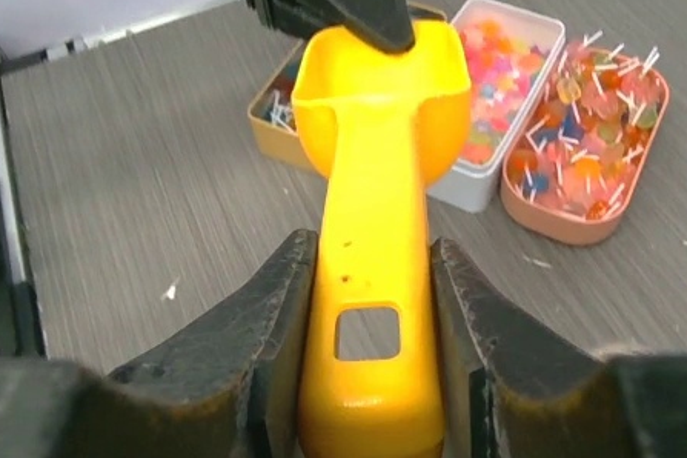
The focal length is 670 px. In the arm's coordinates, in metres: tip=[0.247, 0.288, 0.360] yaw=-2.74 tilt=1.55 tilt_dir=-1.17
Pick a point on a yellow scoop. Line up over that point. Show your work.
Yellow scoop: pixel (384, 117)
Spot straight below the gripper: (374, 253)
Offset right in the image: about 0.002 m
Offset up in the image: about 0.051 m
Image right, in the arm's axes = (cos(yaw), sin(yaw)) = (cos(-2.74), sin(-2.74)) = (-0.920, -0.391)
Image up, in the arm's axes = (-sin(yaw), cos(yaw)) = (0.391, -0.920)
Move = offset right * image right + offset up * image up = 0.002 * (-0.920, -0.391) + 0.051 * (0.391, -0.920) = (0.018, -0.048) m
Goal = tip + move = (0.247, 0.288) + (0.018, -0.048) = (0.265, 0.240) m
Distance to move = sqrt(0.018^2 + (-0.048)^2) = 0.051 m
Already lined up (within 0.02 m)? 0.051 >= 0.02, so no
